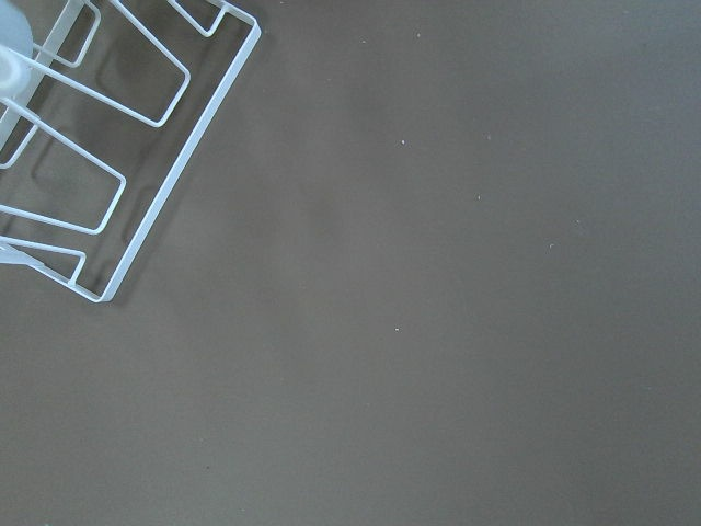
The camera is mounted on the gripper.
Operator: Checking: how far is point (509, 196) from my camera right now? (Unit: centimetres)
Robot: It's roughly 36 centimetres from the lens.
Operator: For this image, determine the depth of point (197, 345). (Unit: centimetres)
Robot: Roughly 36 centimetres.
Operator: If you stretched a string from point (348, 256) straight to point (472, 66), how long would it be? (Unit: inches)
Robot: Roughly 6 inches.
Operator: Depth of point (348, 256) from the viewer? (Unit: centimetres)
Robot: The depth is 36 centimetres.
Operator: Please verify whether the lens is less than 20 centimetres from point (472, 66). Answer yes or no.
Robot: No.
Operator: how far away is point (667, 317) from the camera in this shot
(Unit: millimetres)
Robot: Close to 350 millimetres.
